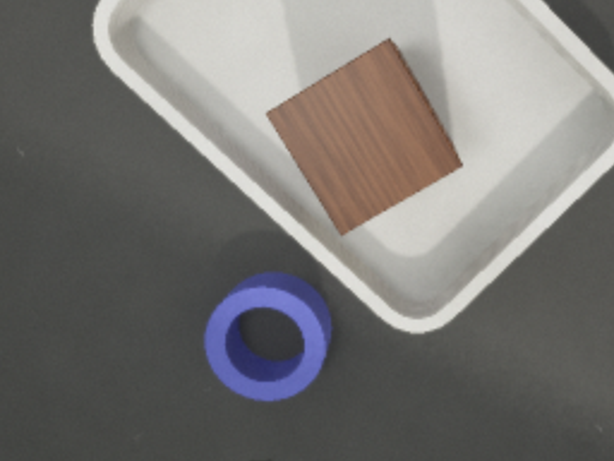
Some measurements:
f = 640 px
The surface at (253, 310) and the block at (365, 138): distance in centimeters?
11.7 cm
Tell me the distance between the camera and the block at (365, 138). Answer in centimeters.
19.0 cm
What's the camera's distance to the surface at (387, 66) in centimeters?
18.4 cm
